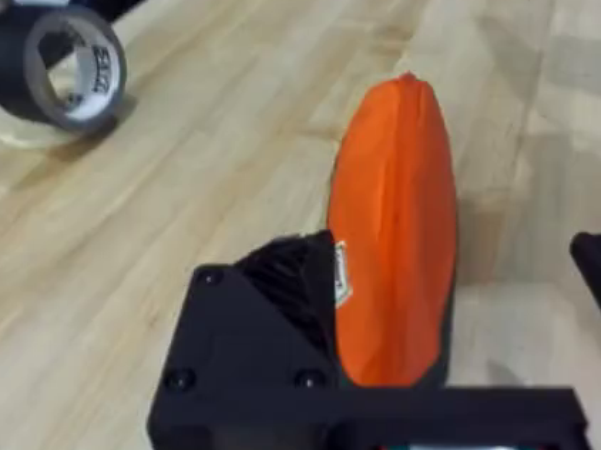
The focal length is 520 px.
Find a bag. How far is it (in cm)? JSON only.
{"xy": [393, 265], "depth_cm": 24.8}
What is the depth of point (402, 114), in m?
0.325
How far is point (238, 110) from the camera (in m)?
0.470
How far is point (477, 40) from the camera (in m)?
0.554
